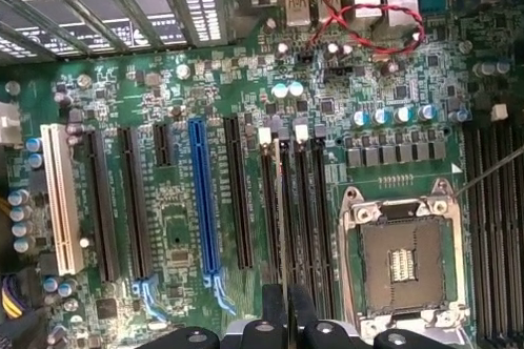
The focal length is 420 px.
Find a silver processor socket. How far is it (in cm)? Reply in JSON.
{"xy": [403, 260], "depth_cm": 25.6}
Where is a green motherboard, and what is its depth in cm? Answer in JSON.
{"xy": [179, 93], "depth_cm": 24.9}
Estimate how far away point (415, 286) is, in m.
0.257
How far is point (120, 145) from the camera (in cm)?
24.0
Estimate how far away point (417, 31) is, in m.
0.239
